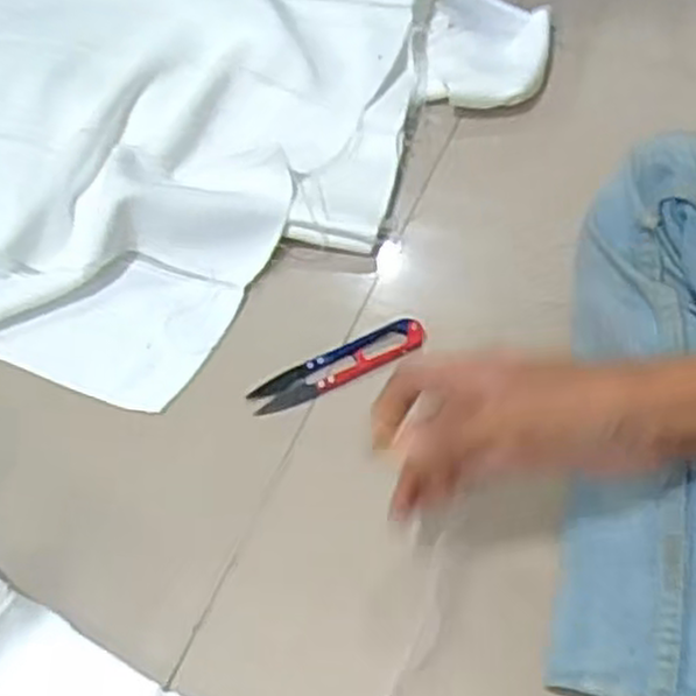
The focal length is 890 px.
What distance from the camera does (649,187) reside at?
0.504 m

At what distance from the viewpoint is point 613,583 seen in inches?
17.38

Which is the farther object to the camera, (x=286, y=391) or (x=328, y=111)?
(x=328, y=111)

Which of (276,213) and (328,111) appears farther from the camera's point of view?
(328,111)

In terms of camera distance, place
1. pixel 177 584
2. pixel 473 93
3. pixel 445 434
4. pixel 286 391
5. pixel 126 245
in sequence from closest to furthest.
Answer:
pixel 445 434 → pixel 177 584 → pixel 286 391 → pixel 126 245 → pixel 473 93

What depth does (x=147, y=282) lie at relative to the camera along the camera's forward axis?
0.614 meters

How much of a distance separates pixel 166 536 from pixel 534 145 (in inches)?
16.86

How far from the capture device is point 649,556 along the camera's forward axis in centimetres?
43.7

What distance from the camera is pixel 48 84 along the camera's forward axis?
80.5 cm

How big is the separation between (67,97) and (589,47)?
453 mm

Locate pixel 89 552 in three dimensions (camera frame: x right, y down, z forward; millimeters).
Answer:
(-148, 116, 504)

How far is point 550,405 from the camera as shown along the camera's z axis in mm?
391

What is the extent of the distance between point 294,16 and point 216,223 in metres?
0.224

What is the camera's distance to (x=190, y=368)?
1.880 feet

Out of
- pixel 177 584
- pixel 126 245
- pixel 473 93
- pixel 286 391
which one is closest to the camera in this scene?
pixel 177 584

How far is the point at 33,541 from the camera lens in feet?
1.650

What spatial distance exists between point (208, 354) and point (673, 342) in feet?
0.924

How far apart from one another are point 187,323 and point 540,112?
32.7cm

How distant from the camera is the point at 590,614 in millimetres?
439

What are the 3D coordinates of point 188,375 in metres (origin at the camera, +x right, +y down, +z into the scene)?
(-0.103, 0.018, 0.571)

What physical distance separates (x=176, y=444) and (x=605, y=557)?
255 millimetres

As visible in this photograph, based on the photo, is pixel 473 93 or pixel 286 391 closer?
pixel 286 391

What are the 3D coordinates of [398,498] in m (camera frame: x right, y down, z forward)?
(0.024, 0.074, 0.435)
